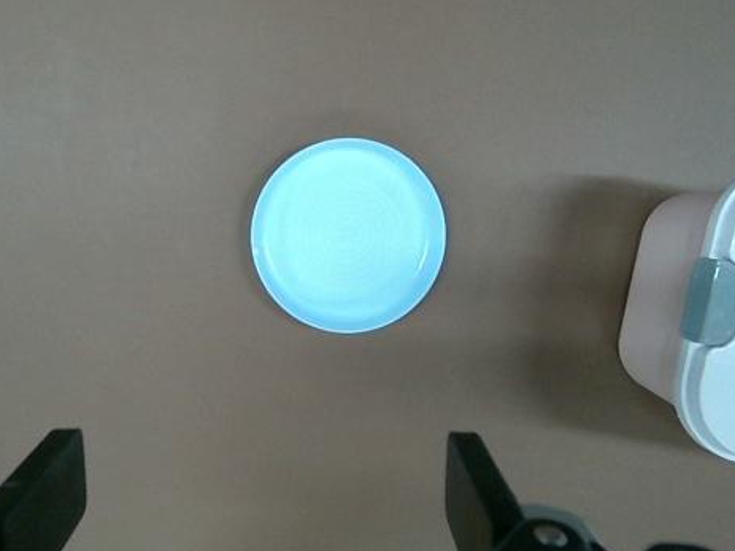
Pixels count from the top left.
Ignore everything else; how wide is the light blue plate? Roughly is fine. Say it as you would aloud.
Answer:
Nineteen centimetres
